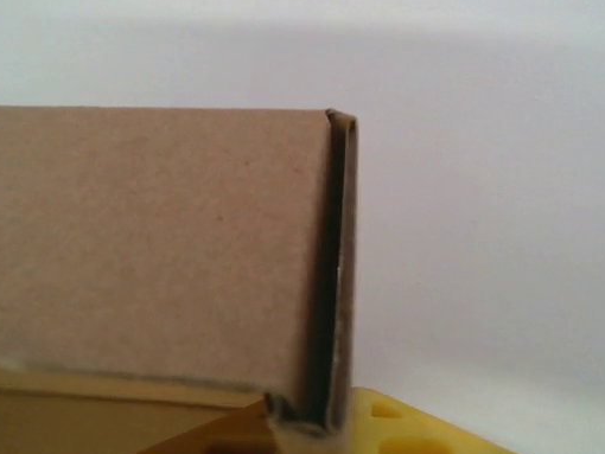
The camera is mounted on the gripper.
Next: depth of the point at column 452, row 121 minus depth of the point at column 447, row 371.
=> 0.029 m
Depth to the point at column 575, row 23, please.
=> 0.193 m
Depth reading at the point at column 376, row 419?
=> 0.076 m
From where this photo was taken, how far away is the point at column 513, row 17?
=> 0.201 m
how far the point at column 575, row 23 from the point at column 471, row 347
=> 0.146 m
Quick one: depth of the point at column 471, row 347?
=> 0.165 m
